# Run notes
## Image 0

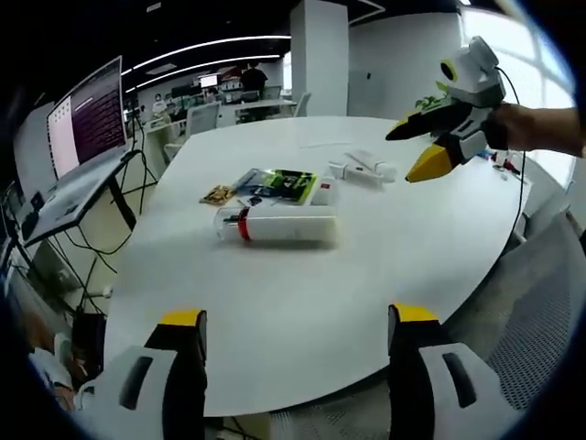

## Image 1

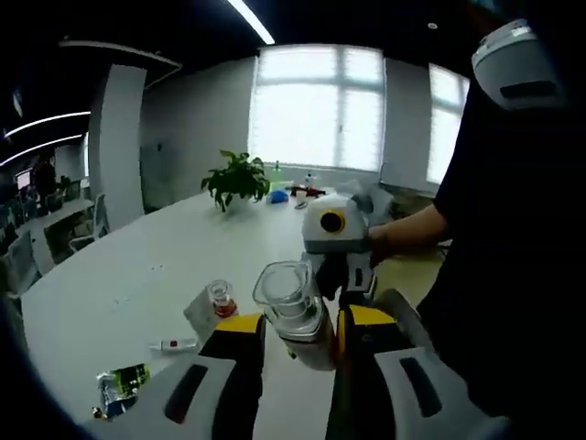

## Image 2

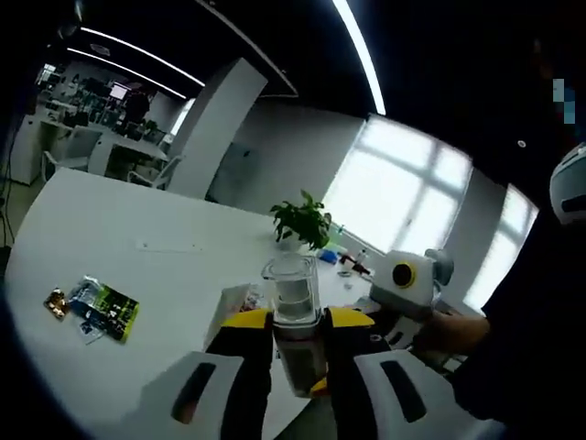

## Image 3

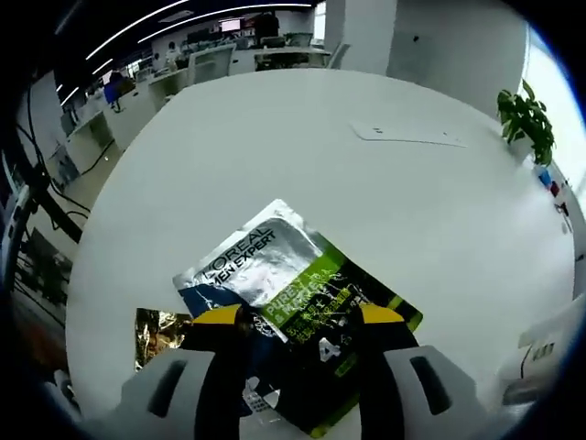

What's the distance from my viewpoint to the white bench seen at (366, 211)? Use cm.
About 17.6cm
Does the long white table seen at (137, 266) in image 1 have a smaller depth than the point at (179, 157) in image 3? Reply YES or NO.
NO
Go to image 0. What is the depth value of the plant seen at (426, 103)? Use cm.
About 78.9cm
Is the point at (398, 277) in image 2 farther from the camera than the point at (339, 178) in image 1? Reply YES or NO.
NO
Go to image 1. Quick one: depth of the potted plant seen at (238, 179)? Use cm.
About 98.7cm
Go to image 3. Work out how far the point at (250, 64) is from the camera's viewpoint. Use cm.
About 145.9cm
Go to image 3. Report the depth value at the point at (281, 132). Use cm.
About 26.1cm
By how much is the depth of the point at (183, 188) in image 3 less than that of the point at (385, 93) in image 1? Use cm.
173.0cm
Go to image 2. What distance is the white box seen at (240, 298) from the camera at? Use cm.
About 28.3cm
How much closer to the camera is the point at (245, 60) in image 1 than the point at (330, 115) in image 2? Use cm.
82.6cm
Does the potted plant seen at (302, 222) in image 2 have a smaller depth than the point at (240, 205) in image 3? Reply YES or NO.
NO
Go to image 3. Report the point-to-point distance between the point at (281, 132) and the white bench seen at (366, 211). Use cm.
About 17.1cm
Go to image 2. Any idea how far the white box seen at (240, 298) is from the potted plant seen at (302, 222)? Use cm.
About 83.7cm
